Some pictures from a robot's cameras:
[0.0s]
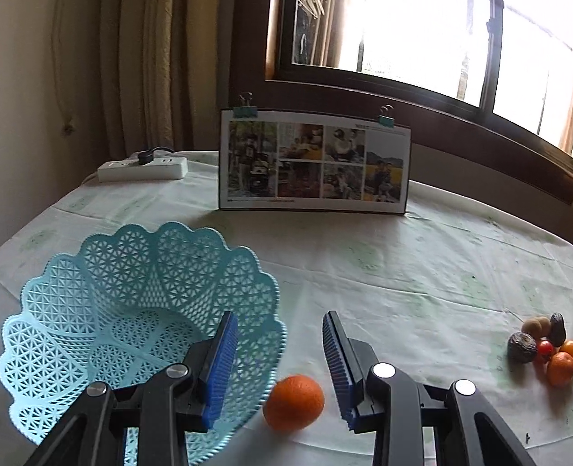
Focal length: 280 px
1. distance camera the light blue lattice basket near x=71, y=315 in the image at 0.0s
17.8 centimeters.
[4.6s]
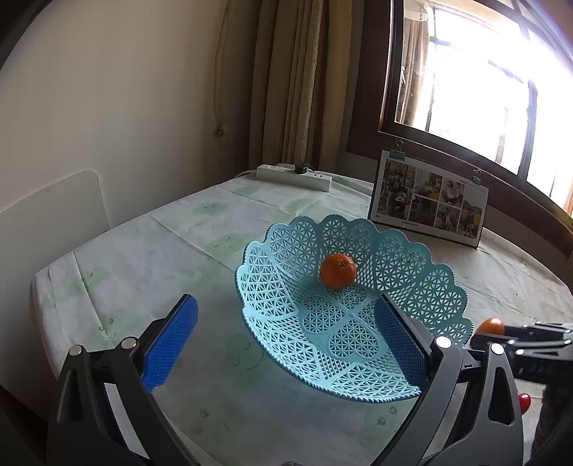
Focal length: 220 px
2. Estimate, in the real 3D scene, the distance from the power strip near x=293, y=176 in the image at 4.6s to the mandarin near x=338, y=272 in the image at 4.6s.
35.1 centimeters.
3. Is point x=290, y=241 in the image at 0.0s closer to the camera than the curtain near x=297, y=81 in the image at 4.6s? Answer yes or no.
Yes.
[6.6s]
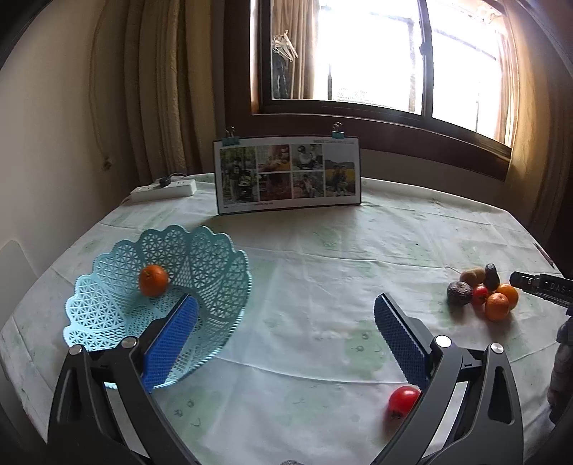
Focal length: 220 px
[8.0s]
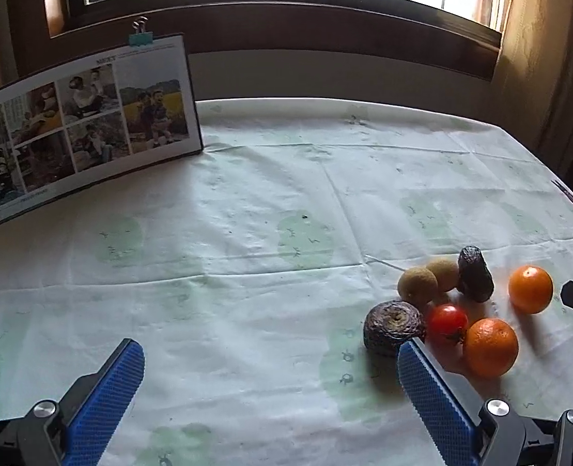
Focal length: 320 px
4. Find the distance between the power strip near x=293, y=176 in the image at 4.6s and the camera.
51.8 centimeters.
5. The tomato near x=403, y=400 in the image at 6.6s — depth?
11.4 centimeters.
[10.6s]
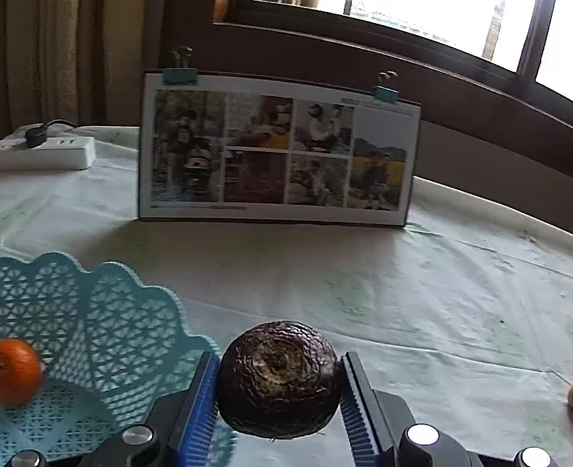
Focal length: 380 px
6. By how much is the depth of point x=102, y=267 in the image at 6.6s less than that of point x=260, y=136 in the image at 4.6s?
61.5 centimeters.
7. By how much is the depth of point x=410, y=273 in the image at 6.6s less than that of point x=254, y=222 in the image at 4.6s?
8.1 centimeters.
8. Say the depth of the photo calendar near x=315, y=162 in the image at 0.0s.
38.7 centimeters.
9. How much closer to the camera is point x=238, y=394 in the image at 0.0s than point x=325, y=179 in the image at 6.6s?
29.1 centimeters.
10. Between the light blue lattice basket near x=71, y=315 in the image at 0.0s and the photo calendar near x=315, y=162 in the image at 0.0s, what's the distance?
35.4 centimeters.
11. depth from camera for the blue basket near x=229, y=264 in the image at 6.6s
23.5 centimeters.
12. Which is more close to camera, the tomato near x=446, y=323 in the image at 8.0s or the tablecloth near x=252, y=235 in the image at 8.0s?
The tomato.
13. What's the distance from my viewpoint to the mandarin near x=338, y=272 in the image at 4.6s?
21.7 centimeters.
